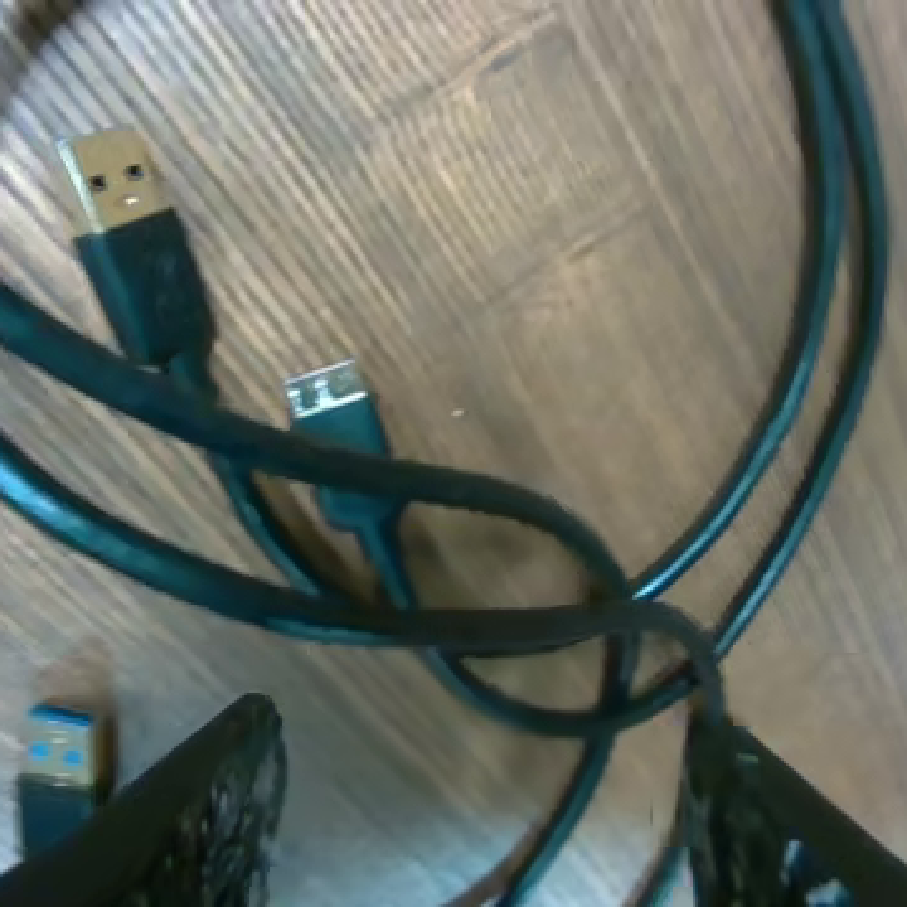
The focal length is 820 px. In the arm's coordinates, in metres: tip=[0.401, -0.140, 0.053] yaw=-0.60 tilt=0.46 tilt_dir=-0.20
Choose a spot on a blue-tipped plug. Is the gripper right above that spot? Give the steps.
Blue-tipped plug: pixel (59, 762)
Where the gripper would land: (347, 552)
Error right in the picture ≈ -0.051 m
Error up in the picture ≈ -0.033 m
Picture right, in the arm's axes = (cos(yaw), sin(yaw)) = (cos(-0.60), sin(-0.60)) = (0.825, -0.565)
Picture up, in the arm's axes = (-sin(yaw), cos(yaw)) = (0.565, 0.825)
Move = error right × picture right + error up × picture up = -0.051 × (0.825, -0.565) + (-0.033) × (0.565, 0.825) = (-0.061, 0.002) m
Target = tip + move = (0.401, -0.140) + (-0.061, 0.002) = (0.340, -0.138) m
Distance to move = √((-0.061)² + 0.002²) = 0.061 m
Lined up (within 0.02 m)? 0.061 ≥ 0.02, so no
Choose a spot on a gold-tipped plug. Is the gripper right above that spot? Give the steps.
Gold-tipped plug: pixel (119, 207)
Where the gripper would land: (347, 552)
Error right in the picture ≈ -0.031 m
Error up in the picture ≈ 0.060 m
Picture right, in the arm's axes = (cos(yaw), sin(yaw)) = (cos(-0.60), sin(-0.60)) = (0.825, -0.565)
Picture up, in the arm's axes = (-sin(yaw), cos(yaw)) = (0.565, 0.825)
Move = error right × picture right + error up × picture up = -0.031 × (0.825, -0.565) + 0.060 × (0.565, 0.825) = (0.008, 0.067) m
Target = tip + move = (0.401, -0.140) + (0.008, 0.067) = (0.409, -0.073) m
Distance to move = √(0.008² + 0.067²) = 0.067 m
Lined up (within 0.02 m)? 0.067 ≥ 0.02, so no
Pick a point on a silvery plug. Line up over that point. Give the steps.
Silvery plug: pixel (333, 406)
Where the gripper would land: (347, 552)
Error right in the picture ≈ -0.002 m
Error up in the picture ≈ 0.028 m
Picture right, in the arm's axes = (cos(yaw), sin(yaw)) = (cos(-0.60), sin(-0.60)) = (0.825, -0.565)
Picture up, in the arm's axes = (-sin(yaw), cos(yaw)) = (0.565, 0.825)
Move = error right × picture right + error up × picture up = -0.002 × (0.825, -0.565) + 0.028 × (0.565, 0.825) = (0.014, 0.024) m
Target = tip + move = (0.401, -0.140) + (0.014, 0.024) = (0.415, -0.116) m
Distance to move = √(0.014² + 0.024²) = 0.028 m
Lined up before moving (within 0.02 m)? 0.028 ≥ 0.02, so no
